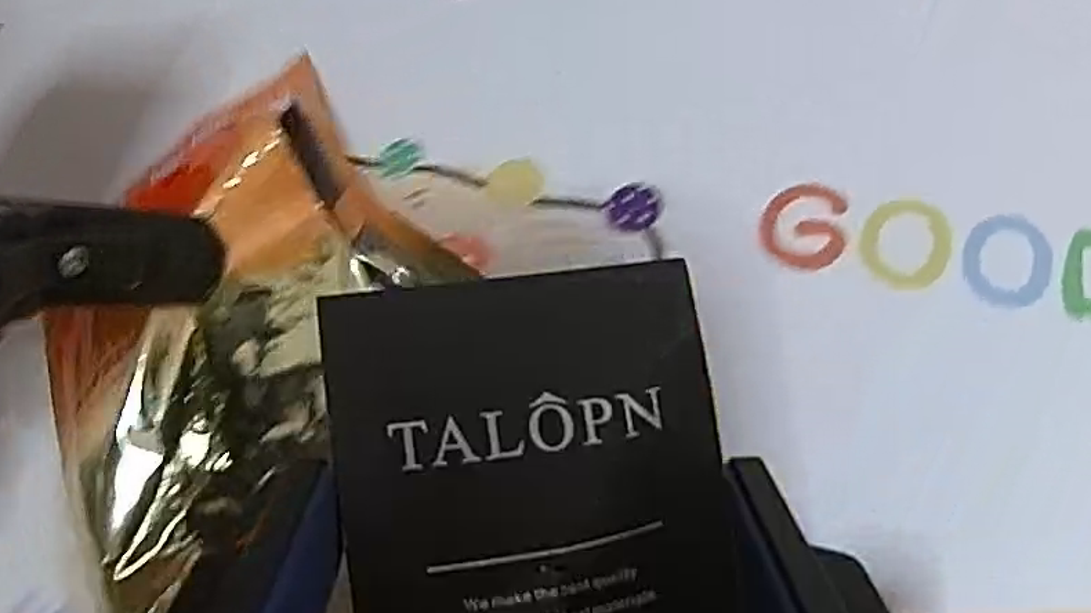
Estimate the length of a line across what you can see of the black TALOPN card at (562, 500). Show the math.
Real size ≈ 5.5 cm
Edge pixels: (344, 530), (726, 479)
Apparent size = √((726 − 344)² + (530 − 479)²) = 385 px
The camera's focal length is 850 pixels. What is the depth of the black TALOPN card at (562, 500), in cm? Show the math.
Depth = focal length × real size / apparent size = 850 × 5.5 / 385 = 12.1 cm
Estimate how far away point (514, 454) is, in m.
0.117
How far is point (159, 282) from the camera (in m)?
0.148
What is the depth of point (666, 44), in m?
0.209
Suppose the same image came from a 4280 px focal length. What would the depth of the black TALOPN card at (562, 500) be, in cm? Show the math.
Depth = focal length × real size / apparent size = 4280 × 5.5 / 385 = 61.1 cm
